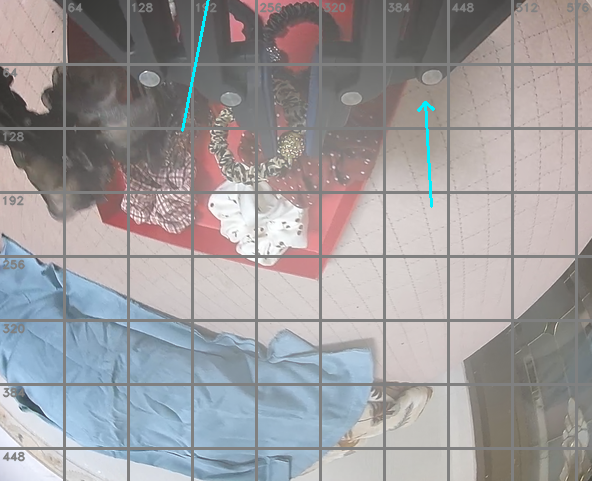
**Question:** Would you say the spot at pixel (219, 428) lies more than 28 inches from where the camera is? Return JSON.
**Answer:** {"result": false}

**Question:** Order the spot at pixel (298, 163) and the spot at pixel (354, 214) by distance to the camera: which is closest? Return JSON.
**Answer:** {"result": "spot at pixel (298, 163)"}

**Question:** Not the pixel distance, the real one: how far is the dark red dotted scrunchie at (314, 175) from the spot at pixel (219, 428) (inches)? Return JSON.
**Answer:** {"result_in": 21.1}

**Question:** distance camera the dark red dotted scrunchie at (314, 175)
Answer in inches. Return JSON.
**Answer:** {"result_in": 6.4}

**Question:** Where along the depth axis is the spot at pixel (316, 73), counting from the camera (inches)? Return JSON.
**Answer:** {"result_in": 2.7}

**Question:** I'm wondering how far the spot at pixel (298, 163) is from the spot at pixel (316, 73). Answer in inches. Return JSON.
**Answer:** {"result_in": 3.6}

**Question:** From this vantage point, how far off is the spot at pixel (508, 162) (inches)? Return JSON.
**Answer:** {"result_in": 6.8}

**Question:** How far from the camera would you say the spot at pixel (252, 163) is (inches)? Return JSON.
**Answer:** {"result_in": 5.8}

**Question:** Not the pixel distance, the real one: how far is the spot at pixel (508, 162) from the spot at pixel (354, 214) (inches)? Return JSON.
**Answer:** {"result_in": 6.2}

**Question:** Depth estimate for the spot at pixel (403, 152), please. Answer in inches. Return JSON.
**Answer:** {"result_in": 7.2}

